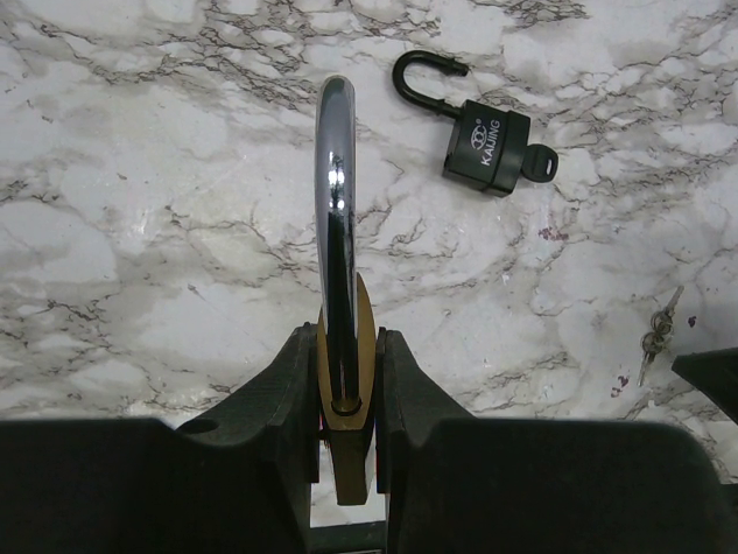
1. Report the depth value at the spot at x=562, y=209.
34.6 cm
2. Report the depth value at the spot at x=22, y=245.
28.0 cm
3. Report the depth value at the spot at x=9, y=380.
28.0 cm
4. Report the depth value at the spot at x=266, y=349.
30.8 cm
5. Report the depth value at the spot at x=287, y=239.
30.9 cm
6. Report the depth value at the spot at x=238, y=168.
30.3 cm
